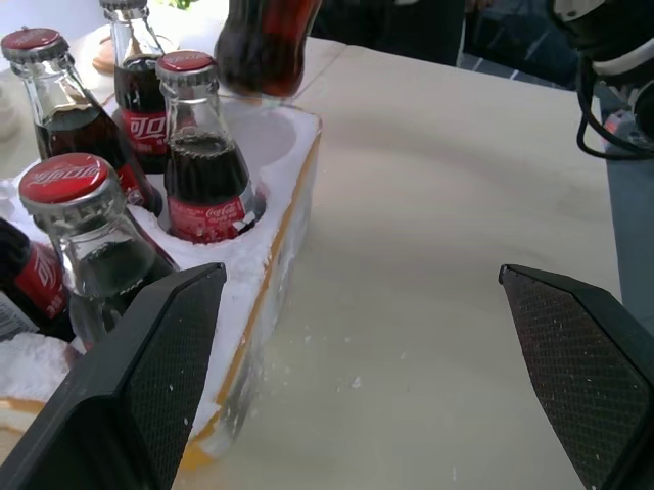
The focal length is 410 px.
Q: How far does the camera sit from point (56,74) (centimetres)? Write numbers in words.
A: twenty-one centimetres
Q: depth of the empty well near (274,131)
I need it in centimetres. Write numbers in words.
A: thirty centimetres
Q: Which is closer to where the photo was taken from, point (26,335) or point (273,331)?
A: point (26,335)
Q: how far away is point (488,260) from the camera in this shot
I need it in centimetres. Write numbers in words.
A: thirty-six centimetres
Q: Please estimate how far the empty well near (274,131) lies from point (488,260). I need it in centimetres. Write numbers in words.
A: twenty-one centimetres
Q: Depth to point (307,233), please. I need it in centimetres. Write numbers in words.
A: thirty-six centimetres
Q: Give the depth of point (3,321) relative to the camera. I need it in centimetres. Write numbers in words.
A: eighteen centimetres
